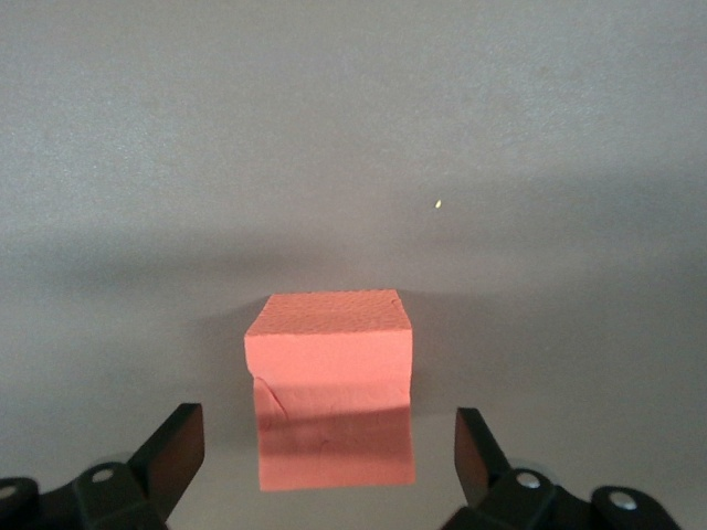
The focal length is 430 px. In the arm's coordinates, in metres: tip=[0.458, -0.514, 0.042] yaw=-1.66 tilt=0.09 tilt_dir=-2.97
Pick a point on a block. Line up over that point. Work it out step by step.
Block: at (327, 353)
Where the gripper would land: (330, 431)
Offset right in the picture ≈ 0.001 m
Offset up in the picture ≈ 0.036 m
Picture right, in the arm's axes = (cos(yaw), sin(yaw)) = (cos(-1.66), sin(-1.66)) = (-0.089, -0.996)
Picture up, in the arm's axes = (-sin(yaw), cos(yaw)) = (0.996, -0.089)
Move = offset right × picture right + offset up × picture up = 0.001 × (-0.089, -0.996) + 0.036 × (0.996, -0.089) = (0.036, -0.004) m
New position = tip + move = (0.458, -0.514) + (0.036, -0.004) = (0.494, -0.518) m
Length of the move = √(0.036² + (-0.004)²) = 0.036 m
Lined up to begin with (within 0.02 m)? 0.036 ≥ 0.02, so no
